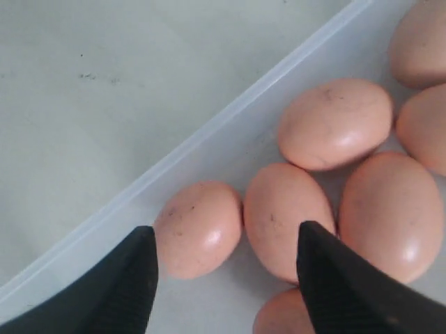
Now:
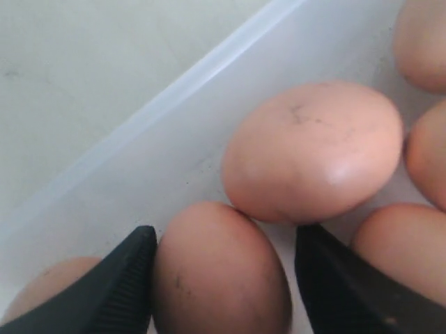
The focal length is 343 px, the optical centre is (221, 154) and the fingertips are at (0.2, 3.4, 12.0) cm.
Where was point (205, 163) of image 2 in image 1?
[260, 138]
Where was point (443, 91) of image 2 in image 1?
[419, 87]
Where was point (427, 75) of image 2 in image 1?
[407, 77]
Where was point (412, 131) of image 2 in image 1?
[400, 112]
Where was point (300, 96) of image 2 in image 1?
[329, 85]
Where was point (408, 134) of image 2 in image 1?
[397, 114]
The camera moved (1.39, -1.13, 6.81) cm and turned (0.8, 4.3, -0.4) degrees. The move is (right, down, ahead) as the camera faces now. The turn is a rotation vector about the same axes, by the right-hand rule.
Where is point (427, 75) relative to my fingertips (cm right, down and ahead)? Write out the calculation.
Same point in image 1: (407, 77)
Lens distortion: small
Without the rotation = (407, 77) rotated by (-0.8, -4.3, 0.4) degrees = (375, 86)
Parallax in x = 375 - 427 = -52 px
Pixels from centre = 375 - 221 = 154 px
Depth = (focal length × move right - pixels from centre × move ahead) / parallax = (343 × 1.39 - 154 × 6.81) / (-52) = (476.77 - 1048.74) / (-52) = -571.97 / (-52) = 11.0 cm
Right of the camera = (x - centre x) × depth / focal length = (427 - 221) × 11.0 / 343 = 6.6 cm
Down from the camera = (y - centre y) × depth / focal length = (75 - 154) × 11.0 / 343 = -2.5 cm
Offset = (right, down, depth) - fingertips = (6.6, -2.5, 11.0) - (0.2, 3.4, 12.0) = (6.4, -5.9, -1.0) cm
Would the fingertips close on that exact spot? no
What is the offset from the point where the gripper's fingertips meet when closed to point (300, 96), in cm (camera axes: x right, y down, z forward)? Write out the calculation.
Same point in image 1: (329, 85)
Lens distortion: small
Without the rotation = (329, 85) rotated by (-0.8, -4.3, 0.4) degrees = (302, 92)
Parallax in y = 92 - 96 = -4 px, too small to triangulate
Depth by eye ≈ 10.0 cm
Right of the camera = (x - centre x) × depth / focal length = (300 - 221) × 10.0 / 343 = 2.3 cm
Down from the camera = (y - centre y) × depth / focal length = (96 - 154) × 10.0 / 343 = -1.7 cm
Offset = (right, down, depth) - fingertips = (2.3, -1.7, 10.0) - (0.2, 3.4, 12.0) = (2.1, -5.1, -2.0) cm
Would the fingertips close on that exact spot? no
